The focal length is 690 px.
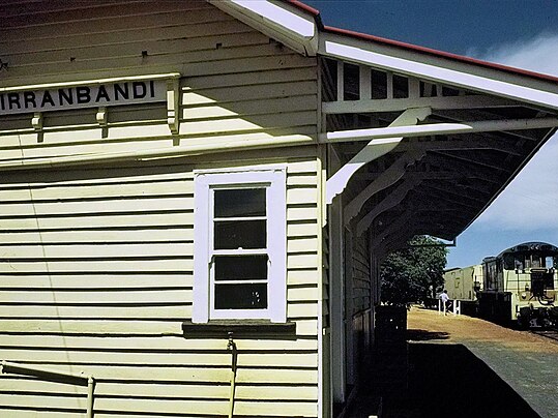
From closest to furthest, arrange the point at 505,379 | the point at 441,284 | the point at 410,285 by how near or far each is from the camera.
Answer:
the point at 505,379
the point at 410,285
the point at 441,284

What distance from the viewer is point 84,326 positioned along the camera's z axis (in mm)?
6722

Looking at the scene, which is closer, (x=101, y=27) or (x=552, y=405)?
(x=101, y=27)

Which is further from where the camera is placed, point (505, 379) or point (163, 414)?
point (505, 379)

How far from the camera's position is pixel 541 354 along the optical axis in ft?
60.8

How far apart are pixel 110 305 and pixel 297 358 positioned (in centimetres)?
194

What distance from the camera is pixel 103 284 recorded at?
6.69 m

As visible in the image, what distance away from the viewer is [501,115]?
694 cm

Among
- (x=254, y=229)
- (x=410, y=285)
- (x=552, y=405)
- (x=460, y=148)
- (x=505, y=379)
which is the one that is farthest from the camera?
(x=410, y=285)

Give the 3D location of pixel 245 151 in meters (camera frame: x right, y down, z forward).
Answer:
(-0.31, -0.54, 6.44)

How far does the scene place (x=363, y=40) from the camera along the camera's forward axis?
6010mm

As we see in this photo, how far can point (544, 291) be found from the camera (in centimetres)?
2778

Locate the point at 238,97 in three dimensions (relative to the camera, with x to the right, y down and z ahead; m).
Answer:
(-0.38, -1.05, 6.51)

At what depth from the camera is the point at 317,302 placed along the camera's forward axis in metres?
6.07

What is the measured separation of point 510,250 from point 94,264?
24.6 metres

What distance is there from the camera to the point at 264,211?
634 cm

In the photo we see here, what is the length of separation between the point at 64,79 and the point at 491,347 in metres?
16.8

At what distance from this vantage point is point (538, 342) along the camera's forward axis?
2206 cm

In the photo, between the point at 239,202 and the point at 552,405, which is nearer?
the point at 239,202

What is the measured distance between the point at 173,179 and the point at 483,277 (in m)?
32.2

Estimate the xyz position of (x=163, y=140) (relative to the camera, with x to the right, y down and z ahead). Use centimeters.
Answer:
(-113, -67, 667)

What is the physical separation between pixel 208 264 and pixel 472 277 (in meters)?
36.1

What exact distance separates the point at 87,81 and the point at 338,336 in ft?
12.6
